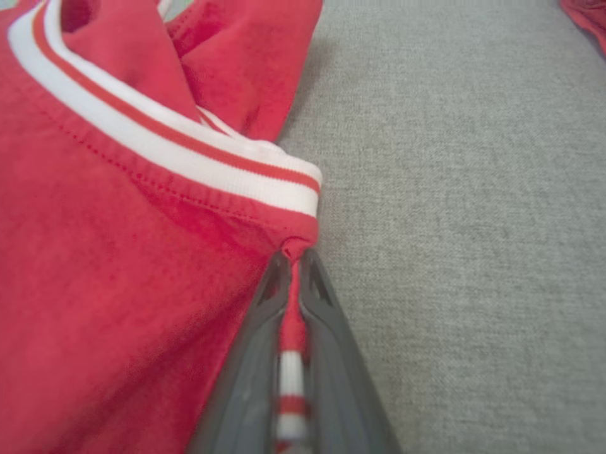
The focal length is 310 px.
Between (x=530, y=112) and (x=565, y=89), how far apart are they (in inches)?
1.11

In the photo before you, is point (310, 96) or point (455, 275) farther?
point (310, 96)

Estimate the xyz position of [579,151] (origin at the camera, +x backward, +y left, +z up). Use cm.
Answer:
(-12.1, -11.1, 3.0)

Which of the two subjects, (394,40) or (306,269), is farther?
(394,40)

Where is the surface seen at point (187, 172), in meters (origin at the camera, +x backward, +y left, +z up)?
(-0.109, 0.040, 0.019)

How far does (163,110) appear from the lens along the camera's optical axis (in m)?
0.12

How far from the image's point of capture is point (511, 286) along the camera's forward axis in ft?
0.31

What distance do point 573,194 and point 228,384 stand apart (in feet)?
0.43

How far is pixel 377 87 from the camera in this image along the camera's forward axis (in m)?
0.15

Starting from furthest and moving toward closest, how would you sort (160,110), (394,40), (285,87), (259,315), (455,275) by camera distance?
1. (394,40)
2. (285,87)
3. (160,110)
4. (455,275)
5. (259,315)

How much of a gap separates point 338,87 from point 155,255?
11.5 centimetres

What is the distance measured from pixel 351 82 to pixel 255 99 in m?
0.05

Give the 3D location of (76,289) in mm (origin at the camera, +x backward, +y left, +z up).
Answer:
(-92, 70, -19)

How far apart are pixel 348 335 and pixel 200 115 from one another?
10.4 cm

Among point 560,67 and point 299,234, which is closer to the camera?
point 299,234

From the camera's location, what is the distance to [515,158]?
121 mm

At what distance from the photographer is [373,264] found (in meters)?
0.10

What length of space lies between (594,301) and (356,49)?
0.16m

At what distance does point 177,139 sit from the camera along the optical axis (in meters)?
0.11

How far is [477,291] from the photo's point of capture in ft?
0.31

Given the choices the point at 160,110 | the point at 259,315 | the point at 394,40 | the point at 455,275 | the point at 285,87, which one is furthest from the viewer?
the point at 394,40

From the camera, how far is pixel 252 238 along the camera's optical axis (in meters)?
0.10

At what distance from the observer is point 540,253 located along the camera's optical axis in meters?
0.10
